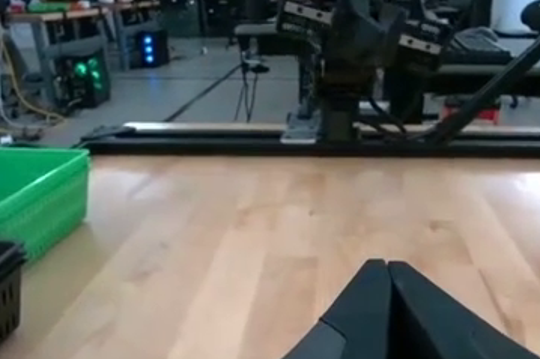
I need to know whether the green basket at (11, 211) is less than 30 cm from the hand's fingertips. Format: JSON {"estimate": false}
